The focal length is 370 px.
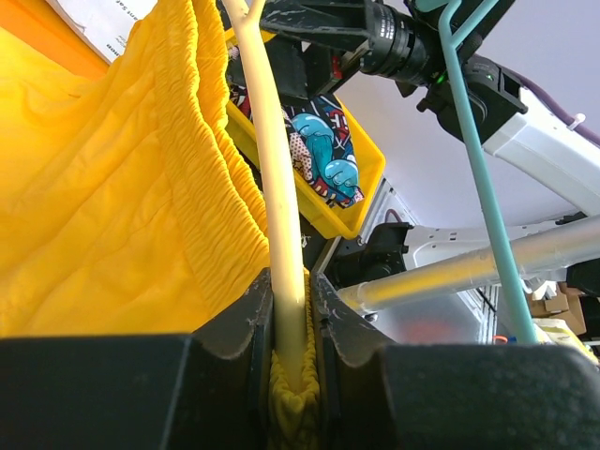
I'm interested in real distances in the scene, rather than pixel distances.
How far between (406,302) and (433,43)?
0.240 m

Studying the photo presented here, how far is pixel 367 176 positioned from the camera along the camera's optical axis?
734 mm

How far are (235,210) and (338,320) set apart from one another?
10.4cm

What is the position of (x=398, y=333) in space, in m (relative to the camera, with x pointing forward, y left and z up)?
(0.705, -0.188, -0.203)

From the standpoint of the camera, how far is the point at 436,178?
2.649ft

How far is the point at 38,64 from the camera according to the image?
37.6 cm

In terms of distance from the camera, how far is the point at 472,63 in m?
0.353

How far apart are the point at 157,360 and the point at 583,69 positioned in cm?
80.4

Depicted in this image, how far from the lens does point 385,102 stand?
28.89 inches

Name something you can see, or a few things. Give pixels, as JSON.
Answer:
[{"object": "pale yellow plastic hanger", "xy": [277, 187]}]

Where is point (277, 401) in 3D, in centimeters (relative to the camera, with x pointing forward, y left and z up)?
(9.3, 0.6, -4.4)

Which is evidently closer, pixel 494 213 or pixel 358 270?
pixel 494 213

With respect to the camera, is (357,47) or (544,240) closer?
(544,240)

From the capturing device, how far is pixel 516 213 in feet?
2.631

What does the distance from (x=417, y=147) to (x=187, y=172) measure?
0.660 m

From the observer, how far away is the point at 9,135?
0.325m

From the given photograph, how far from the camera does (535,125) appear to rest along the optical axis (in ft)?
1.121

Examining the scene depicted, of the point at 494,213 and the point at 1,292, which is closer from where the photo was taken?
the point at 494,213
